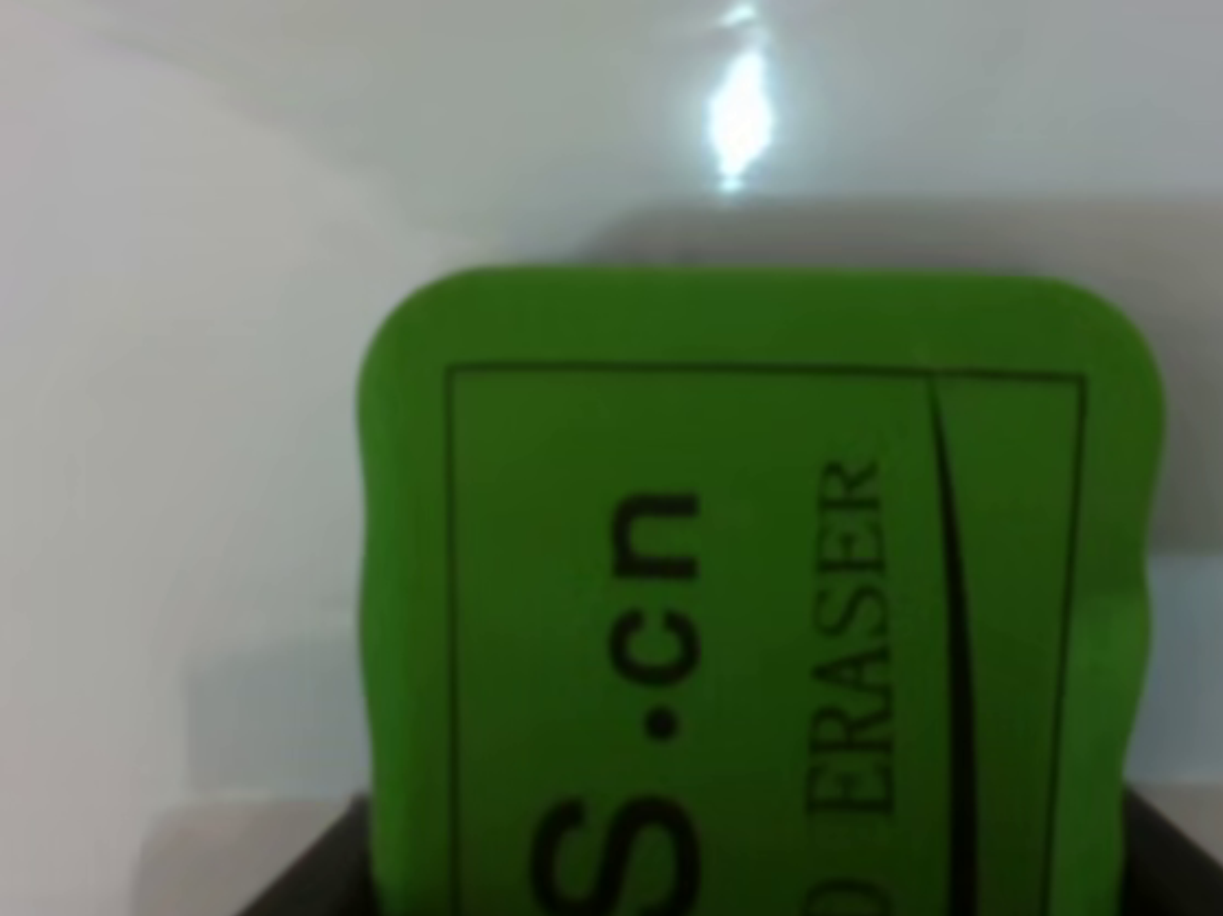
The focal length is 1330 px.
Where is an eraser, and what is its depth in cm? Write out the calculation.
Position in the image: (757, 678)
Opposite edges: (362, 657), (1145, 657)
Size in the image = 1145 − 362 = 783 px
True size ≈ 5.0 cm
Depth = focal length × true size / size in the image = 1330 × 5.0 / 783 = 8.5 cm
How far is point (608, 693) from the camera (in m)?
0.086
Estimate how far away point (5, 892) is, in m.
0.117
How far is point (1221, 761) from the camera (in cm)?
11.1
